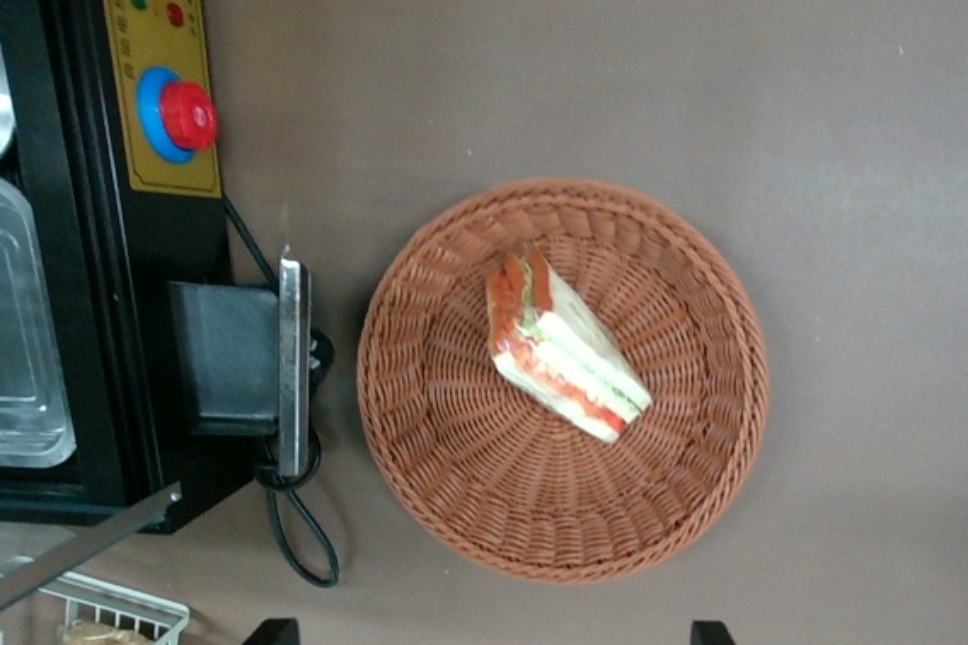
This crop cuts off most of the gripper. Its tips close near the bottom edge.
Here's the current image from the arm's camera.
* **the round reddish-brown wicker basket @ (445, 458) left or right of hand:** Left
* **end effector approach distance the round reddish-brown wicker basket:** 373 mm
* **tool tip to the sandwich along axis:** 241 mm
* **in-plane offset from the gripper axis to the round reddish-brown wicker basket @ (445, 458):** Left: 70 mm, then down: 43 mm
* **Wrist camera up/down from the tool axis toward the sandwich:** Up
